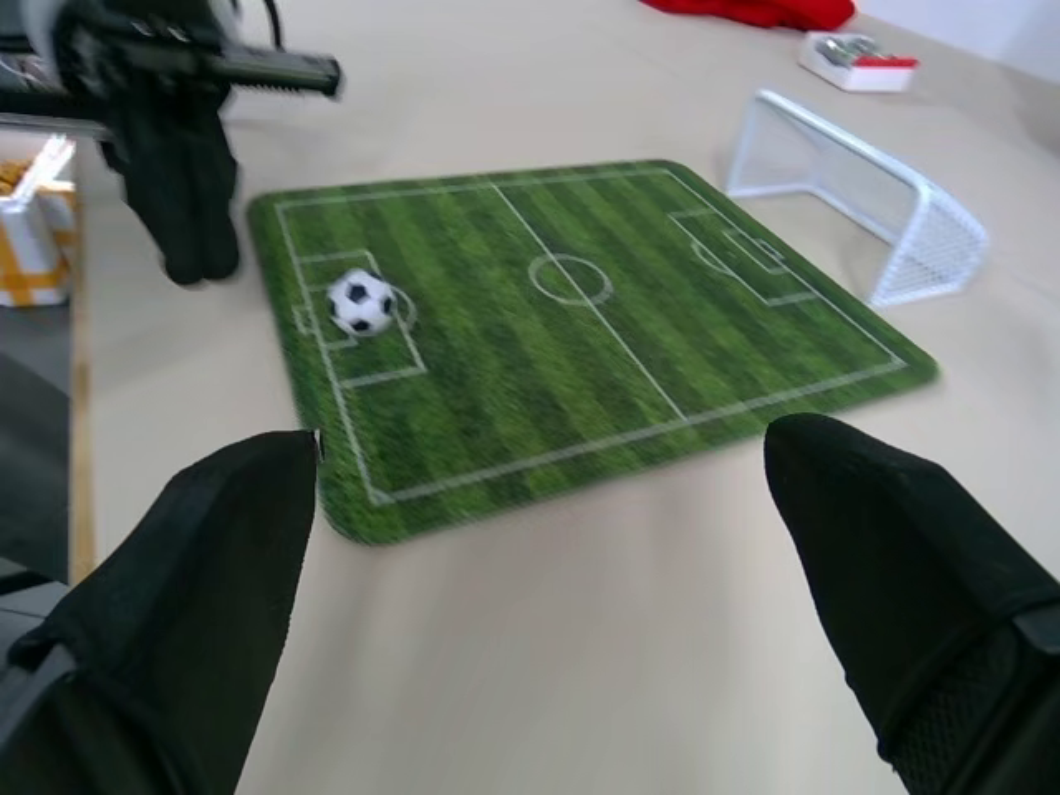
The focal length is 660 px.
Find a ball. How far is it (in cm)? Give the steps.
Pixel: (361, 298)
Edge pixels: (330, 303), (395, 303)
Size in pixels = 395 - 330 = 65 px
Actual size: about 2.2 cm
Depth = focal length * actual size / size in pixels = 660 * 2.2 / 65 = 22.3 cm
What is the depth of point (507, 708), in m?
0.15
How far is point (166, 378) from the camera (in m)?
0.21
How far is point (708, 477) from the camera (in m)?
0.21
